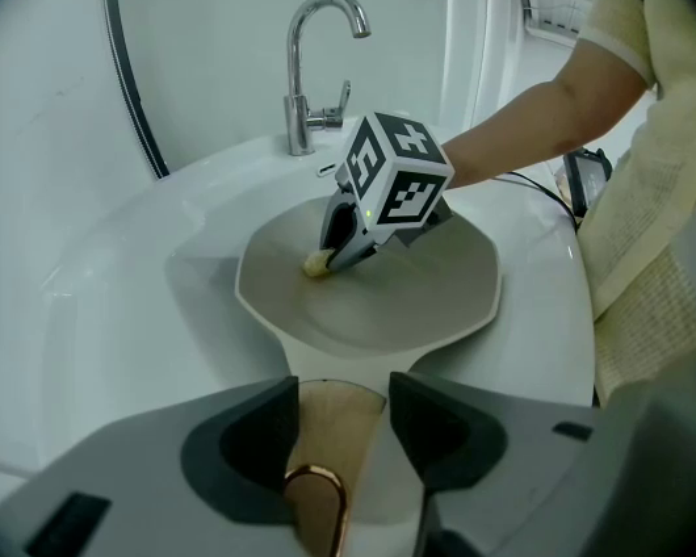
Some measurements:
Query: What distance is the spot at <368, 142> from the camera at?
Result: 0.137 m
Query: Compute the depth difference, the spot at <498, 193> minus the spot at <462, 333>.
Result: 0.231 m
Query: Measure the straight-line distance from the spot at <478, 250> to the spot at <462, 333>.
Result: 0.129 m
Query: What's the camera depth reading for the spot at <185, 372>?
Result: 0.110 m
Query: Measure the straight-line distance from the spot at <339, 204> to the spot at <346, 196>.
Result: 0.016 m
Query: The spot at <339, 204> — depth?
Result: 0.242 m
Query: What distance is the spot at <478, 250> from the camera at?
Result: 0.214 m
